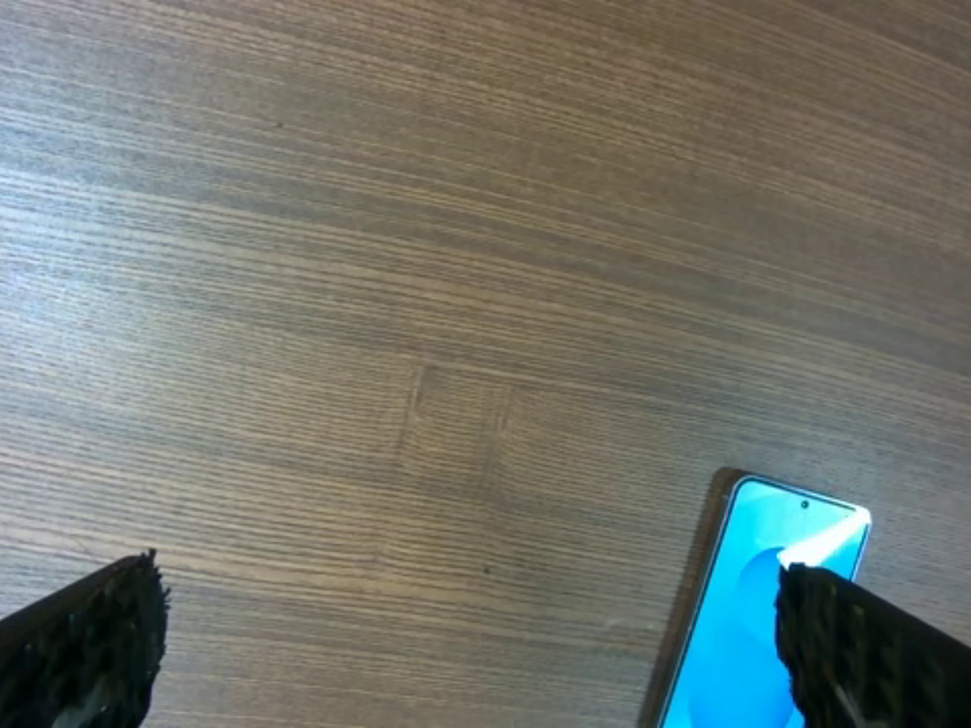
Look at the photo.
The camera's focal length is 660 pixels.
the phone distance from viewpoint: 28.7cm
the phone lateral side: right
